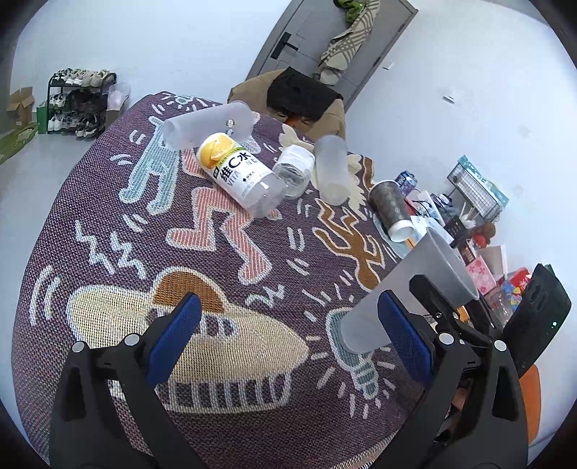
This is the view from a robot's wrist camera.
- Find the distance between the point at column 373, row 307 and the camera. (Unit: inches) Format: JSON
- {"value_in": 8.1}
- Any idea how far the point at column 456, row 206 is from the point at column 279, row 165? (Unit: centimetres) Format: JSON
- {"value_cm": 94.9}
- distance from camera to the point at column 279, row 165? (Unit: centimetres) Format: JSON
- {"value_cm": 33.7}
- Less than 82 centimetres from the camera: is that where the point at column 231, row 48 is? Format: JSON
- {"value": false}
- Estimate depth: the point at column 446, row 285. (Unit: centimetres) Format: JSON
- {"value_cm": 13.8}
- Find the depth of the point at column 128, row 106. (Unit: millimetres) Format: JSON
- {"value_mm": 1227}
